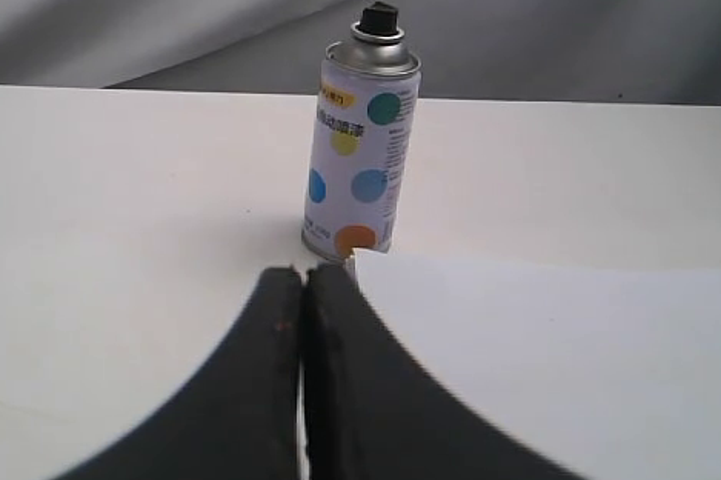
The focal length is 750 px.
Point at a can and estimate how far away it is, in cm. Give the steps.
Position in the image: (362, 160)
Edge pixels: (348, 255), (379, 2)
Size in pixels = sqrt((379 - 348)^2 + (255 - 2)^2) = 255 px
Physical size ≈ 15.6 cm
Distance = focal length * physical size / size in pixels = 750 * 15.6 / 255 = 45.9 cm
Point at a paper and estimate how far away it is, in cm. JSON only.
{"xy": [578, 370], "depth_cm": 40.7}
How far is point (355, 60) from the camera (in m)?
0.42
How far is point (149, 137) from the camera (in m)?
0.61
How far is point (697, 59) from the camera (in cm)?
110.9
